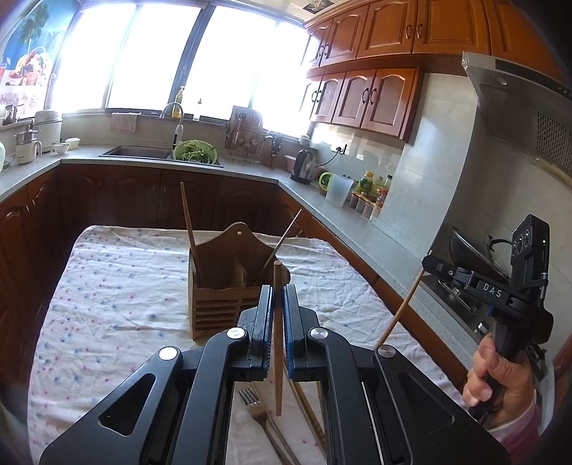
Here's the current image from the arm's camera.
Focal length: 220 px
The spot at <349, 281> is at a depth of 609mm.
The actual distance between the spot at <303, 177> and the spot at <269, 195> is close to 283mm.
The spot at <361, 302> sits 529mm from the camera.
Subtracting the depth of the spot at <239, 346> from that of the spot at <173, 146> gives 1322mm.
